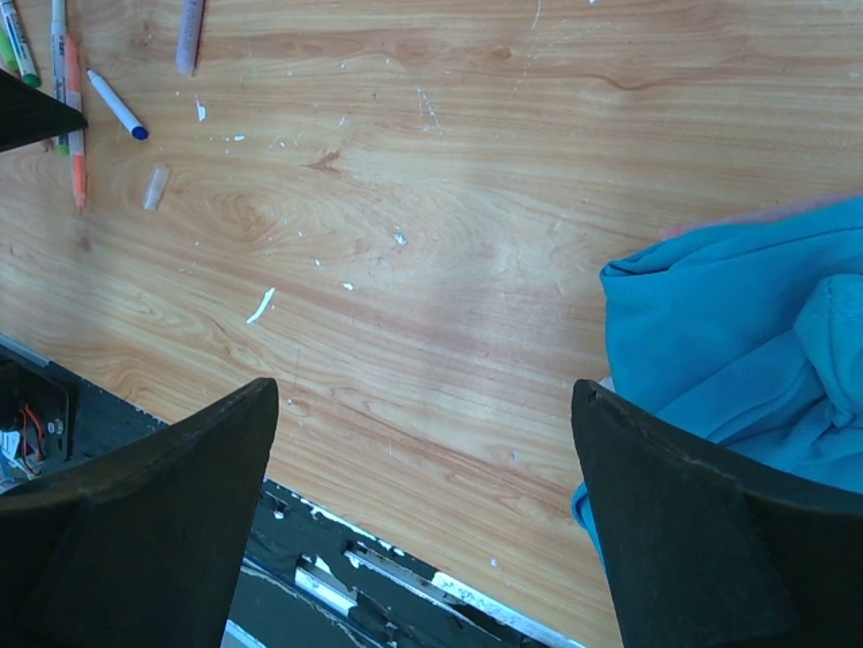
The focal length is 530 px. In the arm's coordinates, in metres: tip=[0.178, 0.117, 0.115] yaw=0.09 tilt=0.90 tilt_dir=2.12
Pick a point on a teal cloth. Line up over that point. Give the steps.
Teal cloth: pixel (735, 320)
Where the gripper would land: (529, 345)
Offset right in the picture ≈ 0.083 m
Offset up in the picture ≈ 0.018 m
Picture right, in the arm's axes = (cos(yaw), sin(yaw)) = (cos(0.09), sin(0.09)) = (0.996, 0.090)
Picture up, in the arm's axes = (-sin(yaw), cos(yaw)) = (-0.090, 0.996)
Move = offset right * picture right + offset up * picture up = 0.083 * (0.996, 0.090) + 0.018 * (-0.090, 0.996) = (0.081, 0.025) m
Target = tip + move = (0.178, 0.117) + (0.081, 0.025) = (0.259, 0.142) m
Length of the move = sqrt(0.081^2 + 0.025^2) = 0.085 m
Lined up before the move (within 0.02 m)? 0.085 >= 0.02, so no
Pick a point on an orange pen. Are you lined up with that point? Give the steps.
Orange pen: pixel (73, 68)
Where the gripper would land: (529, 345)
Offset right in the picture ≈ -0.373 m
Offset up in the picture ≈ 0.194 m
Picture right, in the arm's axes = (cos(yaw), sin(yaw)) = (cos(0.09), sin(0.09)) = (0.996, 0.090)
Picture up, in the arm's axes = (-sin(yaw), cos(yaw)) = (-0.090, 0.996)
Move = offset right * picture right + offset up * picture up = -0.373 * (0.996, 0.090) + 0.194 * (-0.090, 0.996) = (-0.389, 0.160) m
Target = tip + move = (0.178, 0.117) + (-0.389, 0.160) = (-0.211, 0.277) m
Length of the move = sqrt((-0.389)^2 + 0.160^2) = 0.421 m
Lined up (within 0.02 m)? 0.421 >= 0.02, so no
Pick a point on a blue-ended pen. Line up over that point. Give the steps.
Blue-ended pen: pixel (100, 84)
Where the gripper would land: (529, 345)
Offset right in the picture ≈ -0.331 m
Offset up in the picture ≈ 0.173 m
Picture right, in the arm's axes = (cos(yaw), sin(yaw)) = (cos(0.09), sin(0.09)) = (0.996, 0.090)
Picture up, in the arm's axes = (-sin(yaw), cos(yaw)) = (-0.090, 0.996)
Move = offset right * picture right + offset up * picture up = -0.331 * (0.996, 0.090) + 0.173 * (-0.090, 0.996) = (-0.345, 0.143) m
Target = tip + move = (0.178, 0.117) + (-0.345, 0.143) = (-0.167, 0.260) m
Length of the move = sqrt((-0.345)^2 + 0.143^2) = 0.373 m
Lined up before the move (within 0.02 m)? 0.373 >= 0.02, so no
